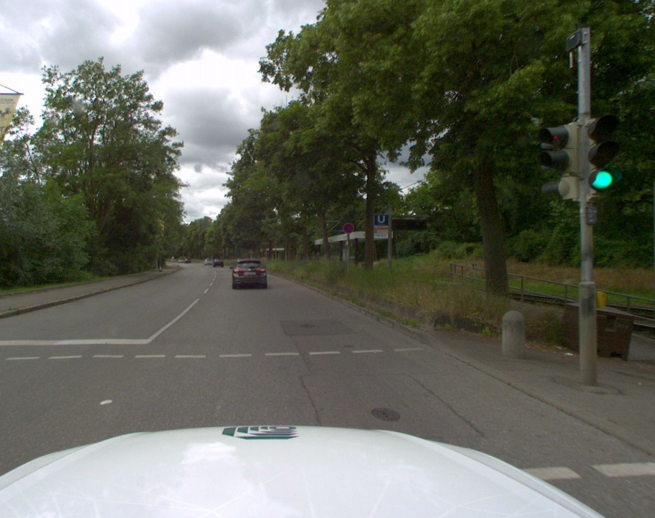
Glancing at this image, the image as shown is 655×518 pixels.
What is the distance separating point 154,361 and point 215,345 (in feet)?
4.77

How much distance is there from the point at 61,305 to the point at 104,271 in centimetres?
1811

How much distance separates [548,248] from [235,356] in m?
31.0

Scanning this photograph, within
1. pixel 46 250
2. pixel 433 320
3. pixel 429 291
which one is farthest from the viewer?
pixel 46 250

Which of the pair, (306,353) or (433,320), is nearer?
(306,353)

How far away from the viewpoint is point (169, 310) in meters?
13.4

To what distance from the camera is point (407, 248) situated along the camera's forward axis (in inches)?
2340

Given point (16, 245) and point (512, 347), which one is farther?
point (16, 245)

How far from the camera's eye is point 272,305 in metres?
14.8

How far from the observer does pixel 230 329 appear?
9.96 meters

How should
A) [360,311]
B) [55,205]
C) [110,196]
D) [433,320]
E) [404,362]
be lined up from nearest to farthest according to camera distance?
[404,362] < [433,320] < [360,311] < [55,205] < [110,196]

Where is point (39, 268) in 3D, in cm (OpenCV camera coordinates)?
(-1609, 54, 2294)

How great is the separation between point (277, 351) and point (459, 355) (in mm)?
2777

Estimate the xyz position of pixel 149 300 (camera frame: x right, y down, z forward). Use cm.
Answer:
(-698, 161, 1670)

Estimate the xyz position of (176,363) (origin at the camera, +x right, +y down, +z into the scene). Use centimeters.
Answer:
(-232, 156, 659)

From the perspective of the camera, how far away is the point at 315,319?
11.6 meters

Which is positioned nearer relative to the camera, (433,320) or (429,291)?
(433,320)

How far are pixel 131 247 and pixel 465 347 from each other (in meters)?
37.9

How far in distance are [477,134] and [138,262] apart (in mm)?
40622

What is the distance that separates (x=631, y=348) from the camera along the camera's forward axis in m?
10.4

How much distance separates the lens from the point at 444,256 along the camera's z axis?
4833 centimetres

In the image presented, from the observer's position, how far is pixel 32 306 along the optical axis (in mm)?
13477

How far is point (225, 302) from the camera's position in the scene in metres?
15.9
